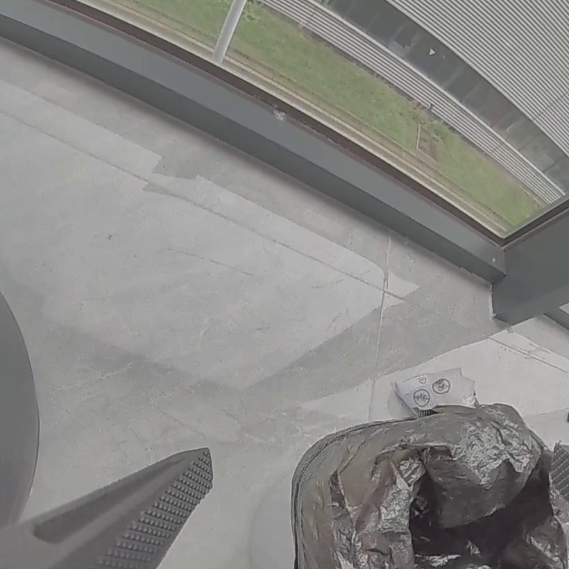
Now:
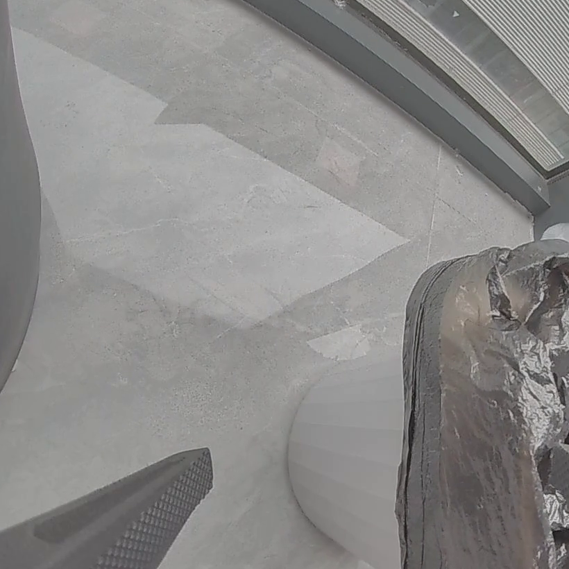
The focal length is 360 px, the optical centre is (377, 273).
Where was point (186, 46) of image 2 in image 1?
[140, 187]
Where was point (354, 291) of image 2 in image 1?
[305, 399]
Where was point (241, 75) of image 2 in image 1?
[191, 209]
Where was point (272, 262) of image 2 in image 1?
[228, 386]
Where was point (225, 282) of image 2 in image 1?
[189, 409]
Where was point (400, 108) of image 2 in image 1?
[348, 207]
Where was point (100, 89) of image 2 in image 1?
[68, 245]
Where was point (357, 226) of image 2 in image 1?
[306, 338]
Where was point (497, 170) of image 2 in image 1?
[449, 250]
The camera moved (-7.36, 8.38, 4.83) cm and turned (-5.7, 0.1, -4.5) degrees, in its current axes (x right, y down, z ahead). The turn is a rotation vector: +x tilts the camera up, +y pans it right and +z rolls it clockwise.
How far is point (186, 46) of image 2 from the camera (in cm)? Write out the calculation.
Match in image 1: (140, 187)
Lens distortion: too large to triangulate
Depth: about 32.9 cm
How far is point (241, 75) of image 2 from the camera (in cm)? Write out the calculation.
Match in image 1: (191, 209)
Lens distortion: too large to triangulate
Depth: about 36.4 cm
